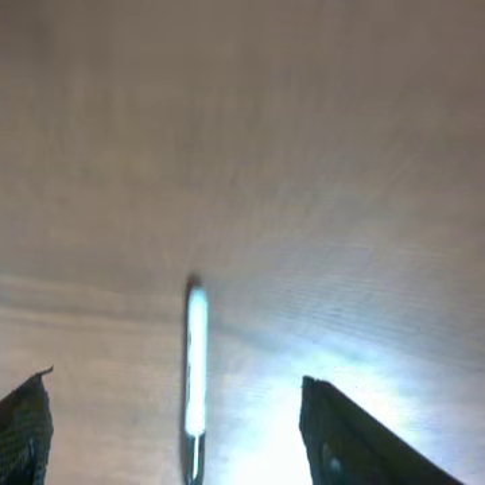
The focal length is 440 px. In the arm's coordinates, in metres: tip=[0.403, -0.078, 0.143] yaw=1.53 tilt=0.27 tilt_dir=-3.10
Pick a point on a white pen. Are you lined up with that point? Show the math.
White pen: pixel (197, 298)
Spot straight below the gripper: (186, 259)
Gap right in the image ~ 0.006 m
Gap up in the image ~ -0.021 m
Image right, in the arm's axes = (cos(yaw), sin(yaw)) = (cos(1.53), sin(1.53)) = (0.041, 0.999)
Image up, in the arm's axes = (-sin(yaw), cos(yaw)) = (-0.999, 0.041)
Move = gap right * image right + gap up * image up = 0.006 * (0.041, 0.999) + (-0.021) * (-0.999, 0.041) = (0.021, 0.005) m
Goal = tip + move = (0.403, -0.078) + (0.021, 0.005) = (0.424, -0.073) m
Distance to move = sqrt(0.021**2 + 0.005**2) = 0.022 m
Lined up (within 0.02 m)? 0.022 >= 0.02, so no
